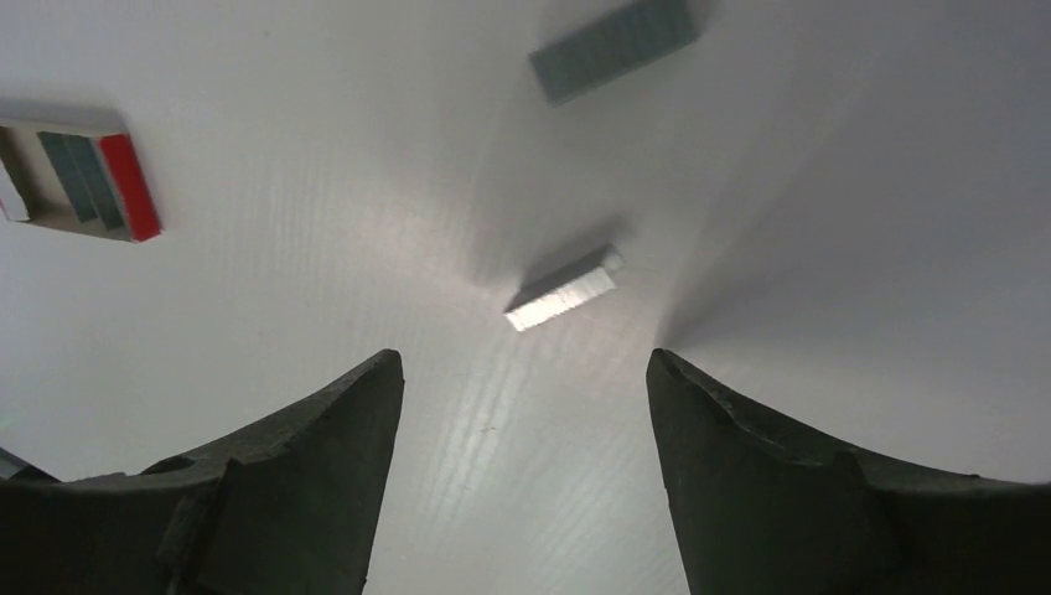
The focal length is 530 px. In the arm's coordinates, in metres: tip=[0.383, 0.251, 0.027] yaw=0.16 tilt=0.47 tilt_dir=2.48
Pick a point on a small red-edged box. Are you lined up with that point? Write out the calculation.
Small red-edged box: pixel (74, 189)
Where the gripper would land: (540, 328)
Error right in the image ≈ -0.175 m
Error up in the image ≈ 0.026 m
Image right, in the arm's axes = (cos(yaw), sin(yaw)) = (cos(0.16), sin(0.16)) = (0.987, 0.159)
Image up, in the arm's axes = (-sin(yaw), cos(yaw)) = (-0.159, 0.987)
Move = error right × image right + error up × image up = -0.175 × (0.987, 0.159) + 0.026 × (-0.159, 0.987) = (-0.177, -0.002) m
Goal = tip + move = (0.383, 0.251) + (-0.177, -0.002) = (0.206, 0.249) m
Length of the move = √((-0.177)² + (-0.002)²) = 0.177 m
Lined up (within 0.02 m)? 0.177 ≥ 0.02, so no
